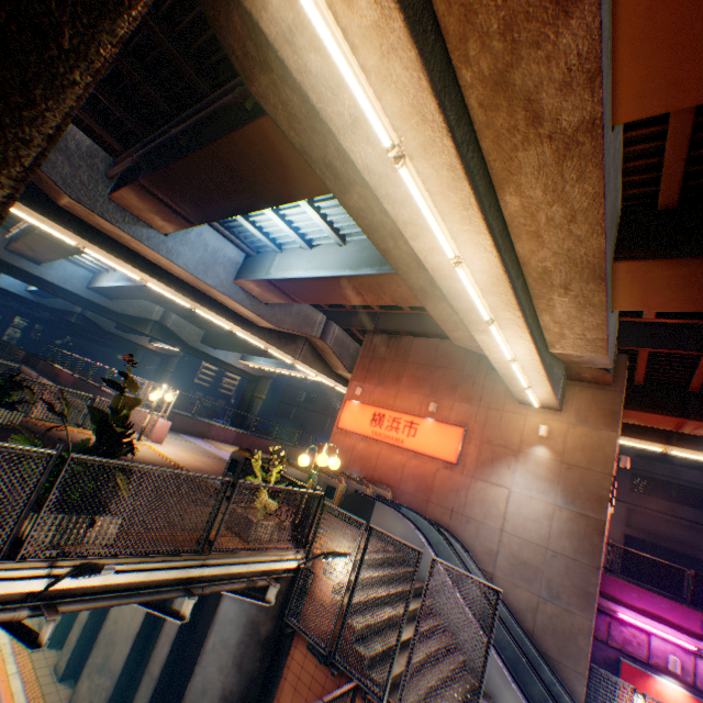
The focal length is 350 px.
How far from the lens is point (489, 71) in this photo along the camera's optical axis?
4051mm

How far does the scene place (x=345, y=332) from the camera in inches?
892

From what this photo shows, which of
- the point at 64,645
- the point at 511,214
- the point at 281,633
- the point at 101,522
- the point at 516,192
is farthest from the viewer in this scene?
the point at 64,645

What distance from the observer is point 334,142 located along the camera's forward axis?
5730 mm

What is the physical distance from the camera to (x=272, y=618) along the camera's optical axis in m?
7.26

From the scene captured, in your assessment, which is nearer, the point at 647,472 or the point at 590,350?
the point at 590,350

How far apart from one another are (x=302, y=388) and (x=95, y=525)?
52689mm

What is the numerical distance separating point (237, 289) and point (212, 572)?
41.9 feet

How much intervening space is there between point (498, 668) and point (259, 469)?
7.38 metres

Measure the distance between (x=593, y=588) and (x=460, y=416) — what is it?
7037 millimetres

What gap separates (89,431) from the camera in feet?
39.5

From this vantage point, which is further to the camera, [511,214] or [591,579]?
[591,579]

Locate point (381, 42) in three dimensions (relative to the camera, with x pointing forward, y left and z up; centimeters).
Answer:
(355, -31, 312)

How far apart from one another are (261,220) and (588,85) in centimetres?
1164

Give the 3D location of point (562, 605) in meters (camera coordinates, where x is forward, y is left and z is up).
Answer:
(11.41, -6.86, -8.25)

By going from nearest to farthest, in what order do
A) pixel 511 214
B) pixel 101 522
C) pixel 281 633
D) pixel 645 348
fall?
pixel 101 522 < pixel 511 214 < pixel 281 633 < pixel 645 348

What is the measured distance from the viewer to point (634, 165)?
685cm

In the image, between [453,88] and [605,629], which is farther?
[605,629]

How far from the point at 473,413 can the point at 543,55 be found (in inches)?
531

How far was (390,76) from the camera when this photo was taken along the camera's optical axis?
3838mm

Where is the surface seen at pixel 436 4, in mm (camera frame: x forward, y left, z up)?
(3633, -880, 3582)

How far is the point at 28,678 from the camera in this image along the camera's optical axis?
9.60 m

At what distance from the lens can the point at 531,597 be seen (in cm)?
1192
